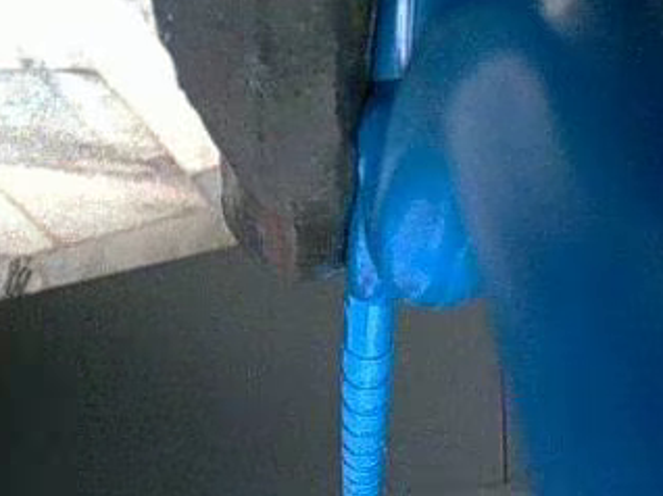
### From where the camera stands, is the surface at [151, 92] or the surface at [311, 32] closer?
1. the surface at [151, 92]
2. the surface at [311, 32]
2

### At what distance from the camera does the surface at [330, 105] appear?
1. 0.069 metres
2. 0.122 metres
3. 0.039 metres
1

### Next, the distance between the surface at [345, 73] and the surface at [611, 372].
1. 0.019 metres
2. 0.032 metres
2

### Give me the depth of the surface at [595, 290].
1. 0.308 metres
2. 0.144 metres
3. 0.031 metres
4. 0.067 metres
4

